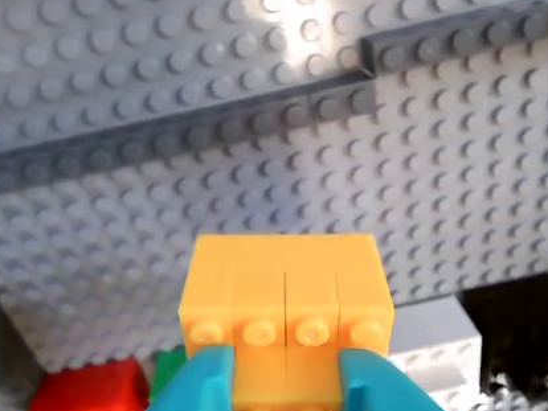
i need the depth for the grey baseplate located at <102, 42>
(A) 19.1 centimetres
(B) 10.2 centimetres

(B) 10.2 centimetres

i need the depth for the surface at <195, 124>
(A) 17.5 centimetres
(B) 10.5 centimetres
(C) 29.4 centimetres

(B) 10.5 centimetres

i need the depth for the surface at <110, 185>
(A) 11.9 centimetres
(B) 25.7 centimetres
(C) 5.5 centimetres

(A) 11.9 centimetres

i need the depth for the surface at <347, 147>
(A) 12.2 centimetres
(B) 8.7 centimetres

(A) 12.2 centimetres

